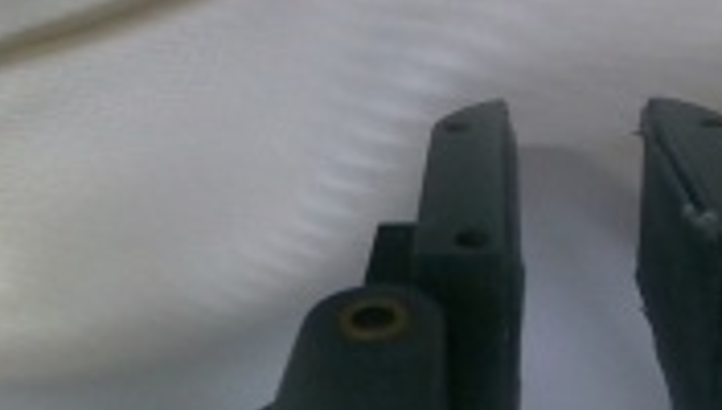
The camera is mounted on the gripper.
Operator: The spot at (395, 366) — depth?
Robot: 0.065 meters
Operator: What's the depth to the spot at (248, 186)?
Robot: 0.159 meters
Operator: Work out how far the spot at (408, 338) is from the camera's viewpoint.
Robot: 0.068 meters
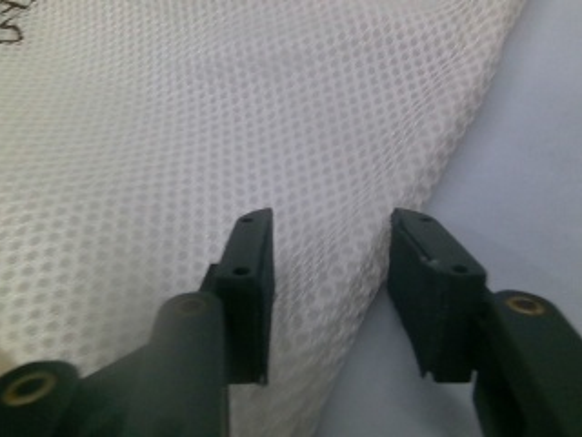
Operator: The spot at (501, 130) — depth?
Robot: 0.128 meters
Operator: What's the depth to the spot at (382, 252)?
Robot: 0.094 meters
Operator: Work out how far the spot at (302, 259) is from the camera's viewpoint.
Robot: 0.096 meters
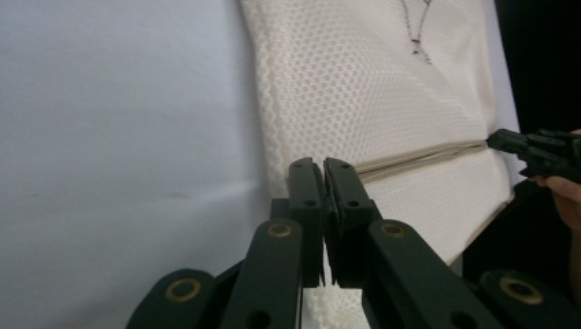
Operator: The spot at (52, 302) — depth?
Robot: 0.087 meters
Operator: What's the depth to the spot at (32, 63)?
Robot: 0.088 meters
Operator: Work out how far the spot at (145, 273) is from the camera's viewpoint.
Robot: 0.105 meters
